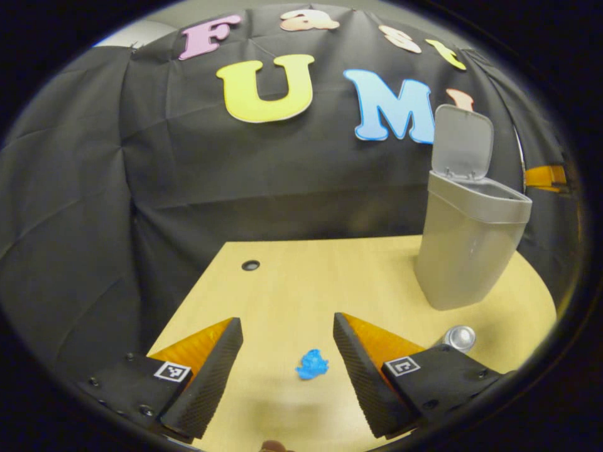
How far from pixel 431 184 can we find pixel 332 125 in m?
0.342

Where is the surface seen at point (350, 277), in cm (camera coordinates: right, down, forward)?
(12.8, 14.8, 48.8)

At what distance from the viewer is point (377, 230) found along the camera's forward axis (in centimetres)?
68.0

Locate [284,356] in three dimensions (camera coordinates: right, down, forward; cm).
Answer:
(-2.2, 26.0, 28.2)

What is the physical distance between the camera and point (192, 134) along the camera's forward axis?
56.5 centimetres

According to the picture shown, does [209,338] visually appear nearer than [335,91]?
Yes

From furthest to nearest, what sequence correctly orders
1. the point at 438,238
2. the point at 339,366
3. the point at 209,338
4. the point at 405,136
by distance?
1. the point at 405,136
2. the point at 438,238
3. the point at 339,366
4. the point at 209,338

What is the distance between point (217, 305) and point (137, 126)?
2.869ft

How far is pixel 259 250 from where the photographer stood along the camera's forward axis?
2.119 ft

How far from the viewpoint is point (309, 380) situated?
23.3 centimetres

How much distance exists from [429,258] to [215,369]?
480mm

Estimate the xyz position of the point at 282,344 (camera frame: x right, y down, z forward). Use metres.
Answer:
(-0.028, 0.247, 0.311)

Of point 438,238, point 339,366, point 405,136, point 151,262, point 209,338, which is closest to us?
point 209,338

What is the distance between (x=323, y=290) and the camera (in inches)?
17.79

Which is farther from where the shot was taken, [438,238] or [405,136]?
[405,136]

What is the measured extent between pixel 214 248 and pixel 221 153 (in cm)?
44.7

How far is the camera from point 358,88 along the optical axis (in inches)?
18.39

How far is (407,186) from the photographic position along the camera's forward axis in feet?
1.930

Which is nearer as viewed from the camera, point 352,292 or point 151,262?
point 352,292

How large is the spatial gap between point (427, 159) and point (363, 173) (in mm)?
236

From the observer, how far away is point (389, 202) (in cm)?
62.7

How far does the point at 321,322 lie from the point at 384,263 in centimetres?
27.6

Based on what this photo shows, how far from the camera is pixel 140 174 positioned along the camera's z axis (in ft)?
2.107
